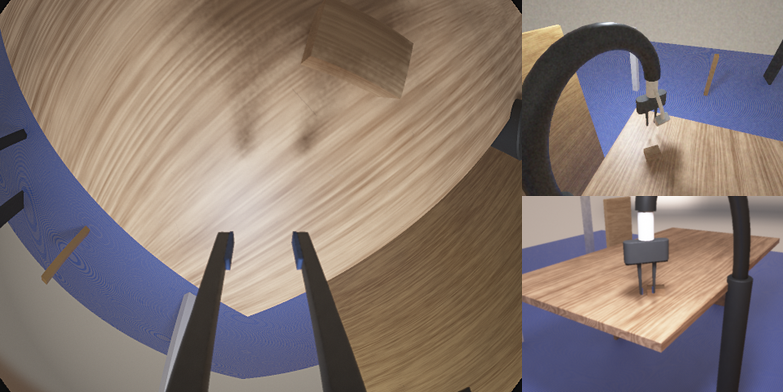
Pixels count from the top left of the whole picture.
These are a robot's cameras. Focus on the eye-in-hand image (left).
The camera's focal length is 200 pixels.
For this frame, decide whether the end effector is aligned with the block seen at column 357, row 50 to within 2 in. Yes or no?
No.

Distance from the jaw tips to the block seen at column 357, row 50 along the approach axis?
About 2 cm.

